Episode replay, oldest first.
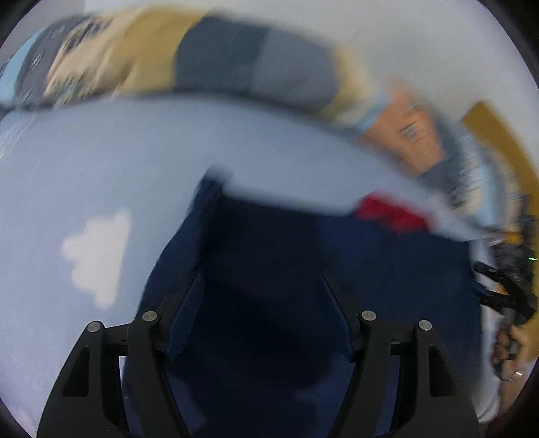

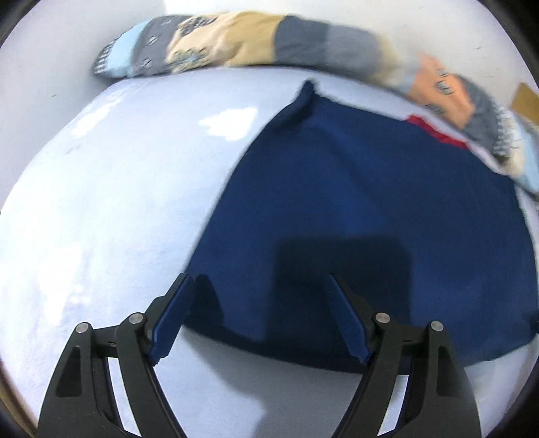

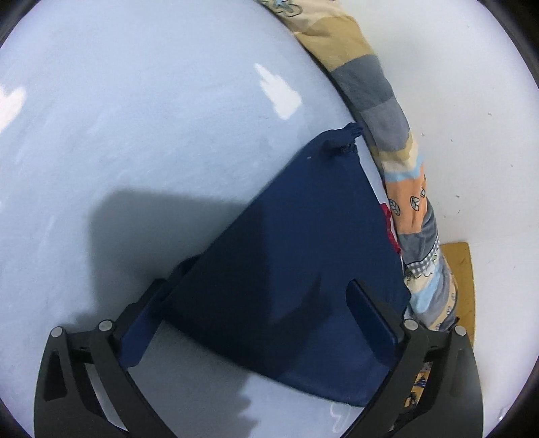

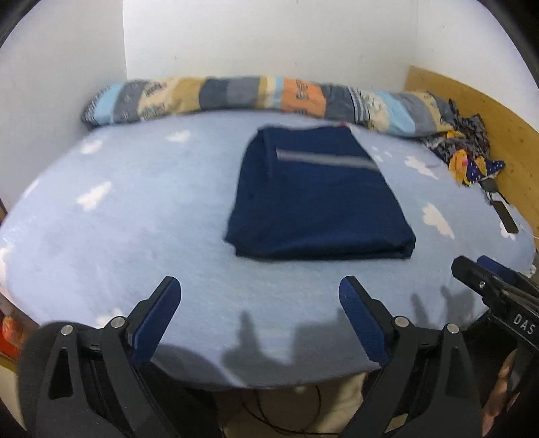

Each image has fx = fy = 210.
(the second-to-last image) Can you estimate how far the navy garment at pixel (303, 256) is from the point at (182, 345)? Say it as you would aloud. eleven centimetres
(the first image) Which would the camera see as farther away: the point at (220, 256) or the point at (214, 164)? the point at (214, 164)
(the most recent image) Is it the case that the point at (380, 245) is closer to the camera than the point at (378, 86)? yes
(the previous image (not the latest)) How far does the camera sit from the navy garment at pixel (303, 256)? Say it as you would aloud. sixteen centimetres
